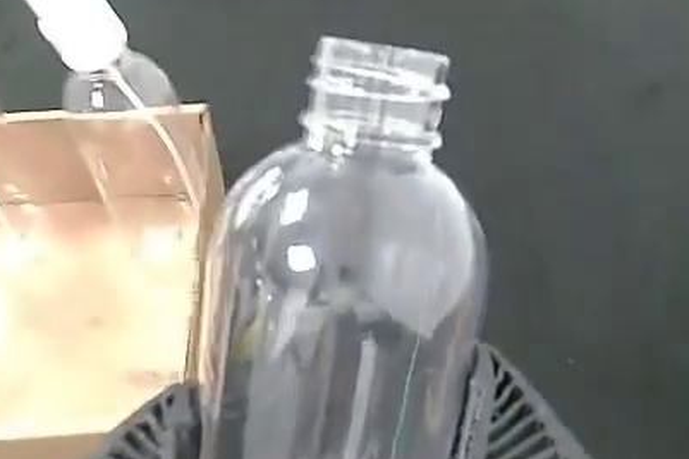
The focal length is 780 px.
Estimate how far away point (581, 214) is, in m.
0.327
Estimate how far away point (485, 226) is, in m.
0.327
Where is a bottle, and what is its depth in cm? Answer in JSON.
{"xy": [347, 277], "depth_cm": 10.6}
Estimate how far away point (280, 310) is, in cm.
10.9
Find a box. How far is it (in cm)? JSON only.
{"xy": [60, 312], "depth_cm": 32.2}
